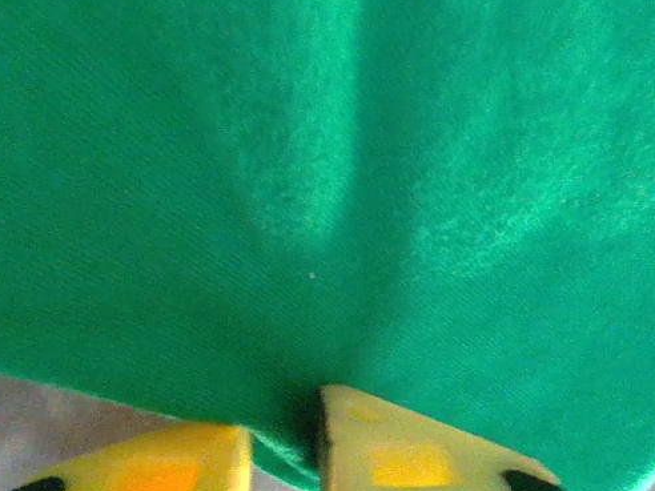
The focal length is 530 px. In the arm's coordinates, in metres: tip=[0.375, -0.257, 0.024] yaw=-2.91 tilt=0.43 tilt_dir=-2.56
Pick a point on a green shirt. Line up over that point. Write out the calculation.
Green shirt: at (296, 140)
Spot straight below the gripper: (282, 414)
Error right in the image ≈ 0.006 m
Error up in the image ≈ 0.048 m
Image right, in the arm's axes = (cos(yaw), sin(yaw)) = (cos(-2.91), sin(-2.91)) = (-0.973, -0.230)
Image up, in the arm's axes = (-sin(yaw), cos(yaw)) = (0.230, -0.973)
Move = error right * image right + error up * image up = 0.006 * (-0.973, -0.230) + 0.048 * (0.230, -0.973) = (0.005, -0.048) m
New position = tip + move = (0.375, -0.257) + (0.005, -0.048) = (0.380, -0.305) m
Distance to move = sqrt(0.005^2 + (-0.048)^2) = 0.048 m
Lined up before the move (within 0.02 m)? 0.048 >= 0.02, so no
